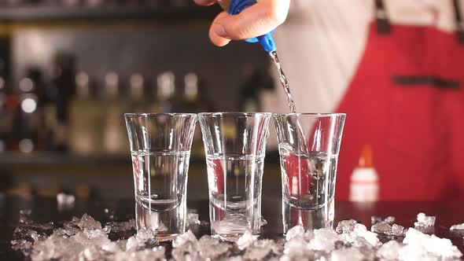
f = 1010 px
The small white bottle at 364,179 appears at a camera distance of 1.98 m.
The bottle on background shelf at 63,95 appears at a camera distance of 2.97 m.
Measured across, the small white bottle at 364,179 comes to 0.05 m.
